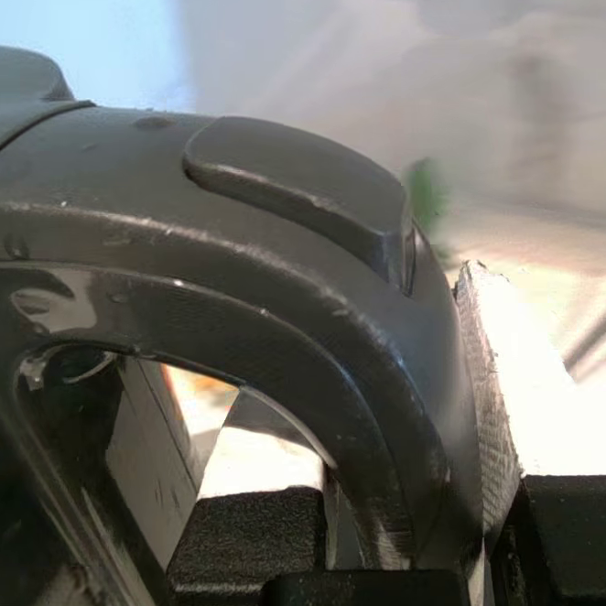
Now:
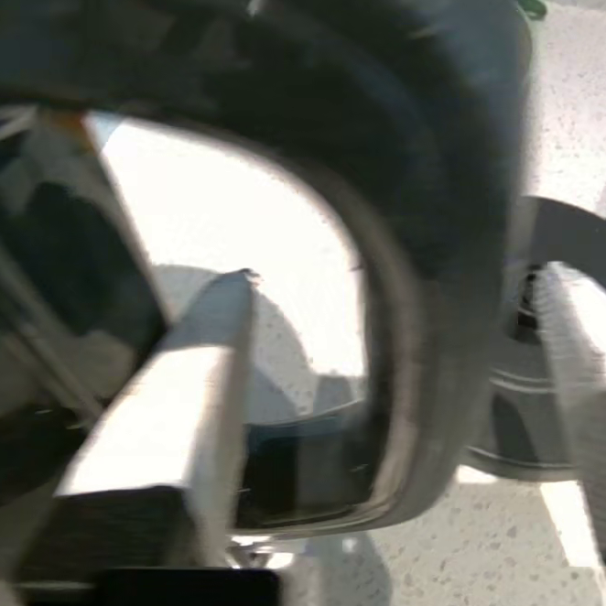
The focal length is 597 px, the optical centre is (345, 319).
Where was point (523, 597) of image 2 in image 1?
out of view
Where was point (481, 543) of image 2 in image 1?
out of view
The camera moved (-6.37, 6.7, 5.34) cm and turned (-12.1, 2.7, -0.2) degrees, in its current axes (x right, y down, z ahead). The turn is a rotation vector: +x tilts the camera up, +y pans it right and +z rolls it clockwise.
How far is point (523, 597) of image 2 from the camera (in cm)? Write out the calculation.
Match in image 1: out of view, so can't triangulate
Depth ~ 21.6 cm
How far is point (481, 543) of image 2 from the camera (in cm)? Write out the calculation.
Match in image 1: out of view, so can't triangulate
Depth ~ 22.6 cm
